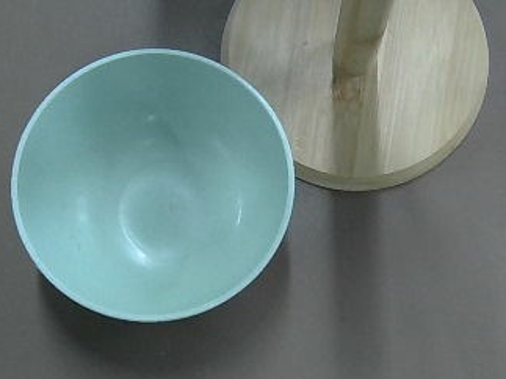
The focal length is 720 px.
which way does the pale green bowl @ 152,169 need to move to get to the round wooden stand @ 376,132? left or right? Return JSON.
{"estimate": "right"}
Assess: is the pale green bowl @ 152,169 narrow enough for a finger spread of 300 millimeters? Return JSON.
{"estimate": true}
